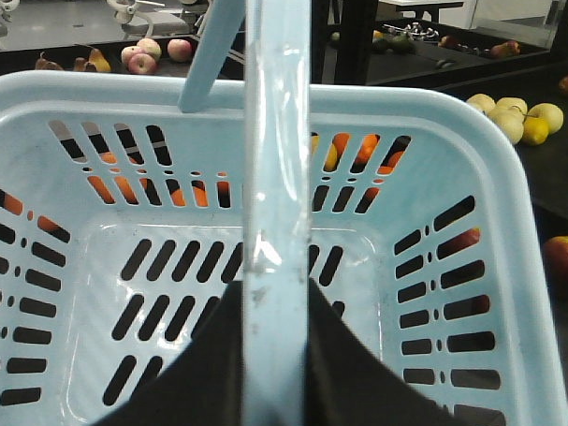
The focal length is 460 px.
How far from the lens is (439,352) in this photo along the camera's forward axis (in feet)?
0.851

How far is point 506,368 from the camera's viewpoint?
8.08 inches

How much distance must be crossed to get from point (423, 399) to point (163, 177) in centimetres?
24.8

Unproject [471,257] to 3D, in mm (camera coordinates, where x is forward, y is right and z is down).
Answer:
(236, 94, 22)

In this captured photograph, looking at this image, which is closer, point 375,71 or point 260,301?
point 260,301

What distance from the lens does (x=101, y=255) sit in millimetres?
331

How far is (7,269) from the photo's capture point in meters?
0.258

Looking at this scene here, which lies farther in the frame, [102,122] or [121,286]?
[121,286]

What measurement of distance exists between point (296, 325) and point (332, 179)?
0.691 feet

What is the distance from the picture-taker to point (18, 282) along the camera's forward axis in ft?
0.868

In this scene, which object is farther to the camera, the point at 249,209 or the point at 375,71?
the point at 375,71

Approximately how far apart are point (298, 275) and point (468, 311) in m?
0.187

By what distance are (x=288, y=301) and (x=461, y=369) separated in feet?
0.614

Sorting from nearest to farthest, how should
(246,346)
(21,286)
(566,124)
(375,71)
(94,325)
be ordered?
(246,346)
(21,286)
(94,325)
(566,124)
(375,71)

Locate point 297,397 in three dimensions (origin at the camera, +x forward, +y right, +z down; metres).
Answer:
(0.073, 0.002, 0.029)

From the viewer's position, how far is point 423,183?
0.270 m

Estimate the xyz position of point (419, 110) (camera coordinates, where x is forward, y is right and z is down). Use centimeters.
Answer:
(22.9, 6.7, -5.1)

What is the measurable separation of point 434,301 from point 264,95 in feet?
0.687

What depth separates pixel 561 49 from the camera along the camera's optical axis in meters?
1.627

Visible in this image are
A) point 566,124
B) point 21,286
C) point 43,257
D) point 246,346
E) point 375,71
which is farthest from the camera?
point 375,71

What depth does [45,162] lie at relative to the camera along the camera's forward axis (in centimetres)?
26.0

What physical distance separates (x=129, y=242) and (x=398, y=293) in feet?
0.637

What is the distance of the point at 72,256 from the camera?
12.61 inches
